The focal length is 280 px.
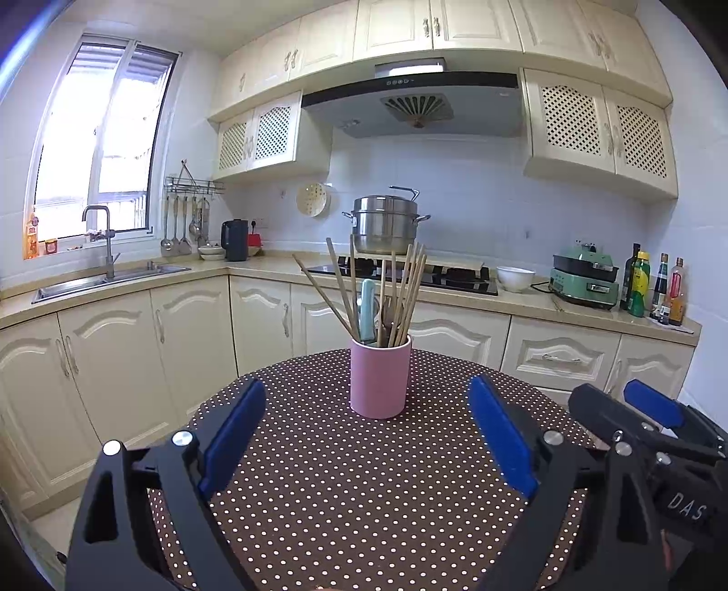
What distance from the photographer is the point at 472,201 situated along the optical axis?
1.24 m

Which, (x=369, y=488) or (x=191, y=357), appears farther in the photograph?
(x=191, y=357)

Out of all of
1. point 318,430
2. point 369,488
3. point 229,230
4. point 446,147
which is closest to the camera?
point 369,488

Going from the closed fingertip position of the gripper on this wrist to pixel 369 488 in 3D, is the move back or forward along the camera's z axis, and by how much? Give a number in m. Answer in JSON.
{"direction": "forward", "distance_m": 0.113}

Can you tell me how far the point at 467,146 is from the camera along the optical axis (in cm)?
118.6

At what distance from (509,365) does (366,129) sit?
4.327 ft

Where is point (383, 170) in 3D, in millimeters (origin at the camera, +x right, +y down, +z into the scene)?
(98, -728, 1400)

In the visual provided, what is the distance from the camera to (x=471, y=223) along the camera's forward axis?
50.10 inches

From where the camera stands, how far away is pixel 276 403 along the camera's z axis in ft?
1.25

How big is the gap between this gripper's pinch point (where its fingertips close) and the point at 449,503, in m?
0.20

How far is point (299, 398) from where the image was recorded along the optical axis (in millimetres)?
401

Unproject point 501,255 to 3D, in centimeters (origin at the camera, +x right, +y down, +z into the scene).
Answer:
(66.0, -23.9, 124.1)

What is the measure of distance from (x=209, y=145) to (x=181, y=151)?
0.752 ft

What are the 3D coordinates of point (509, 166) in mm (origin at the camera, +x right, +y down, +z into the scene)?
(704, -675, 1120)

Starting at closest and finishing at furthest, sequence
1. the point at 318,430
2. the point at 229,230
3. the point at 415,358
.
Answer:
1. the point at 318,430
2. the point at 415,358
3. the point at 229,230

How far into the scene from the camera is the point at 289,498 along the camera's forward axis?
0.722ft

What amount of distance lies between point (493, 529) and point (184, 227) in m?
1.93

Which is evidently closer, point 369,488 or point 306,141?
point 369,488

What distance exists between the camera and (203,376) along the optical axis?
1.16 m

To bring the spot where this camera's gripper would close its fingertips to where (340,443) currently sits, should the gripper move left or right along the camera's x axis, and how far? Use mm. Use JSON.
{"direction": "left", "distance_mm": 31}

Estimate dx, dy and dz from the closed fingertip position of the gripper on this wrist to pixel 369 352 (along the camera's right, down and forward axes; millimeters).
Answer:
(4, 25, 213)

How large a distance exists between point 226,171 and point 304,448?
69.69 inches

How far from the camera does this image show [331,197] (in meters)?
1.57

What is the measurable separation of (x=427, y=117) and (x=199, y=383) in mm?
1659

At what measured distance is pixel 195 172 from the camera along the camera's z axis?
1.42 meters

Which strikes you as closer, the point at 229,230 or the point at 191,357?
the point at 191,357

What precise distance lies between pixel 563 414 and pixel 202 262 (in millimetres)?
1705
